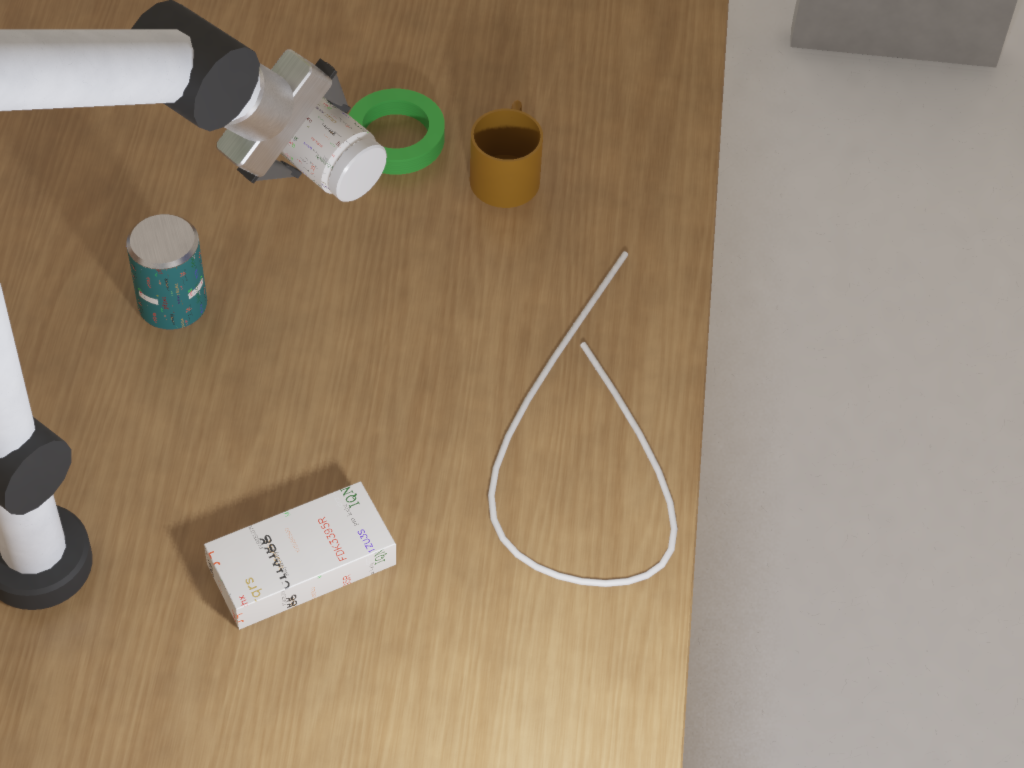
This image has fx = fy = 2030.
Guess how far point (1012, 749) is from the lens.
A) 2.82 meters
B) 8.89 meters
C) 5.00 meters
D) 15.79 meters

A) 2.82 meters

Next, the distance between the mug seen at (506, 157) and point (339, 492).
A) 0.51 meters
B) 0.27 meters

A) 0.51 meters

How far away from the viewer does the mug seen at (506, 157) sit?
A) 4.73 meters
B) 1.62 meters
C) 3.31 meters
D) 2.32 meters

D) 2.32 meters

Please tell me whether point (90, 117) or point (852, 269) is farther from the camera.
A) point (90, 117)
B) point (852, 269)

B) point (852, 269)

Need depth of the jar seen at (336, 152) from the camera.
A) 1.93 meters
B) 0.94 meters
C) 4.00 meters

A) 1.93 meters

